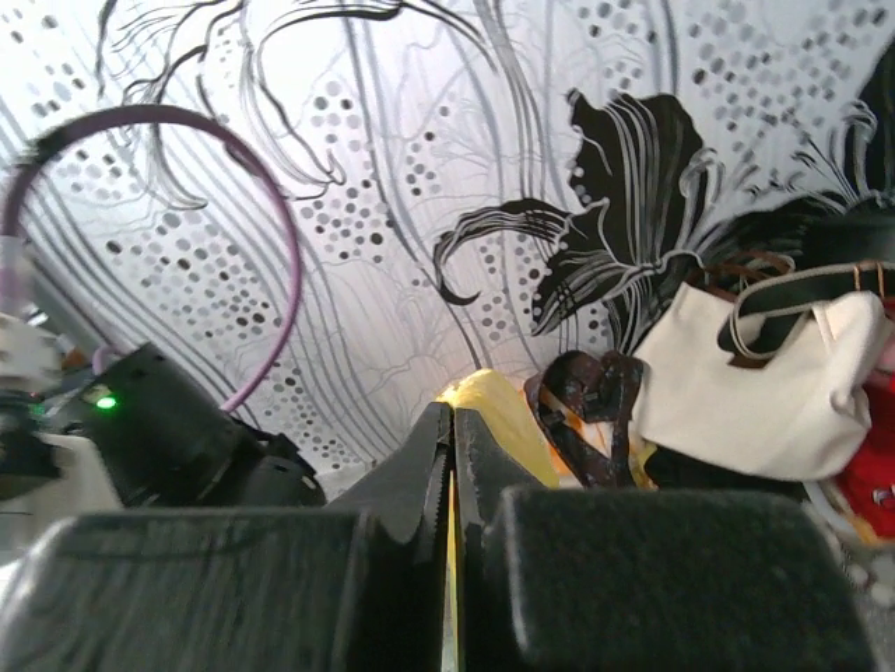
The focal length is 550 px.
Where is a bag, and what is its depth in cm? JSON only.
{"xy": [785, 420], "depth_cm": 55.7}
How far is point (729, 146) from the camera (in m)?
0.625
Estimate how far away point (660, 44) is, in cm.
54.4
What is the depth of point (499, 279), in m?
0.714
